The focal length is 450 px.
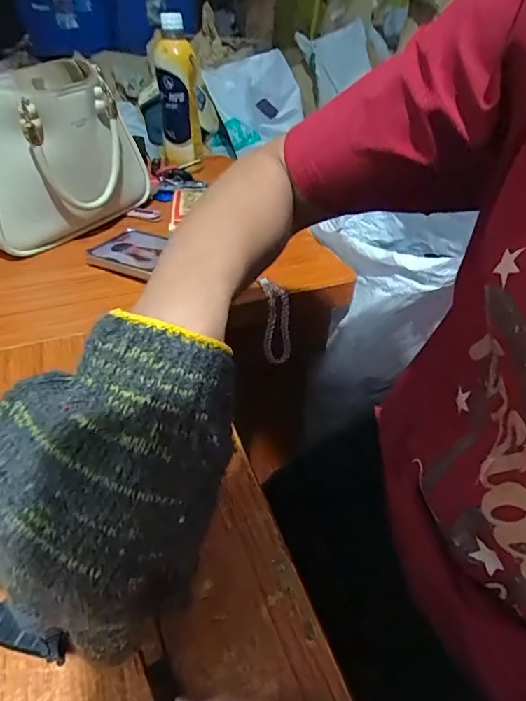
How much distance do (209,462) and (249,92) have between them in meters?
1.733

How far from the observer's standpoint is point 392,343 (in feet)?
1.733

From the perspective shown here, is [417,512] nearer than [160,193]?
Yes

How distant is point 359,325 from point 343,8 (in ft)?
7.779

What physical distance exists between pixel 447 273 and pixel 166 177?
429mm

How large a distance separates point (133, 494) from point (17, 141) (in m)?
0.446

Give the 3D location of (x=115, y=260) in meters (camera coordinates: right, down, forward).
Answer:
(-0.160, -0.097, 0.489)

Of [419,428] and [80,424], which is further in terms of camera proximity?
[419,428]

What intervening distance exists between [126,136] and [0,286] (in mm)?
250

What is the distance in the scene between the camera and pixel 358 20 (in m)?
2.141

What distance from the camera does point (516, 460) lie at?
20.2 centimetres

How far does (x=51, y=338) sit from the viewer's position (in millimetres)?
403

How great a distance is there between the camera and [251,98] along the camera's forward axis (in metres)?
1.611

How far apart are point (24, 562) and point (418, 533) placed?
24.5 cm

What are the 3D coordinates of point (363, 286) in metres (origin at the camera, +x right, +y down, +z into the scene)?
(0.114, -0.073, 0.508)

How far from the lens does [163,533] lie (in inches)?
5.98

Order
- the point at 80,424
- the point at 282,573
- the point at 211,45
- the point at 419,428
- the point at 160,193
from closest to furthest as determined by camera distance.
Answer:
1. the point at 80,424
2. the point at 282,573
3. the point at 419,428
4. the point at 160,193
5. the point at 211,45

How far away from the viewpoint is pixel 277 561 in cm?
25.7

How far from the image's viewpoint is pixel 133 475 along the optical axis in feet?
0.482

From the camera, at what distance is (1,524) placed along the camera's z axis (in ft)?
0.481

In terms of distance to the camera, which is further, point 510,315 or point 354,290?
point 354,290

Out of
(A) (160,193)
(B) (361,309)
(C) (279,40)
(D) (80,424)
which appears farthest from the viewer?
(C) (279,40)

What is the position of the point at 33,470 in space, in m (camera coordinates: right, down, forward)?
(-0.078, 0.041, 0.154)
